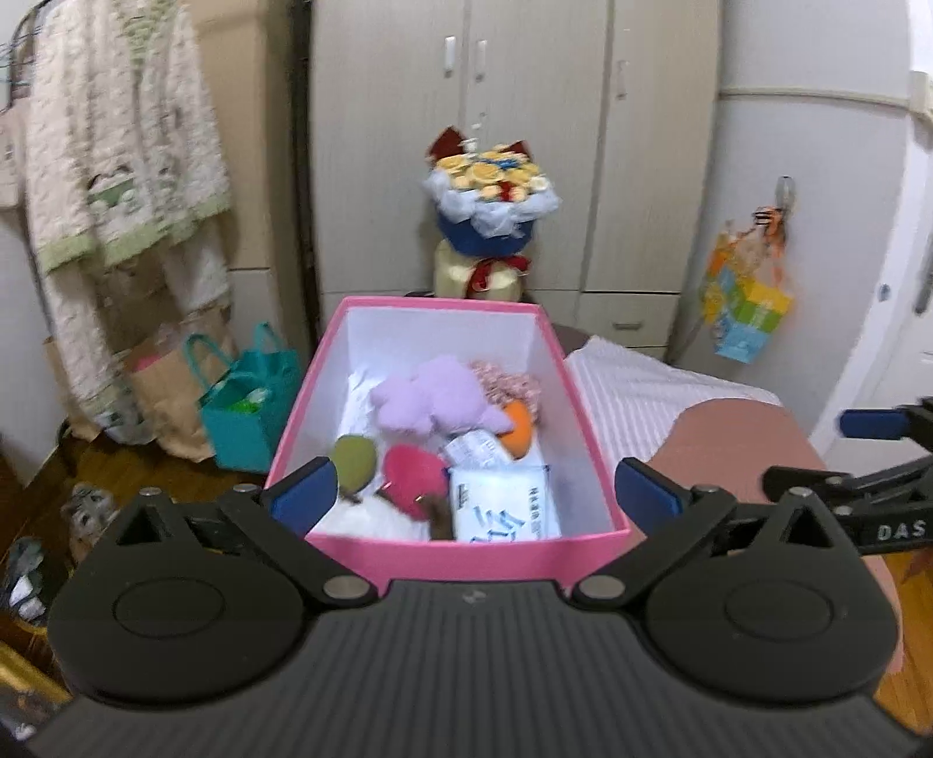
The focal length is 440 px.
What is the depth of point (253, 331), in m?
1.21
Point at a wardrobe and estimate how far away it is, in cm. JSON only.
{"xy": [607, 88], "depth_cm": 87.1}
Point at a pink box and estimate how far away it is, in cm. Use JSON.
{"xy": [380, 335], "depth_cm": 44.7}
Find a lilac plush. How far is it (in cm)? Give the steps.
Position in the image: (445, 398)
Endpoints: (371, 398), (484, 394)
Apparent span = sqrt((484 - 371)^2 + (398 - 394)^2) = 113 px
Real span: about 9.6 cm
Distance = focal length * real span / apparent span = 440 * 9.6 / 113 = 37.4 cm
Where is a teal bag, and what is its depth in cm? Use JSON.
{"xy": [244, 432], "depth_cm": 86.6}
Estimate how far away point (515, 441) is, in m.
0.38
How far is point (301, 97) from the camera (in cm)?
99.8
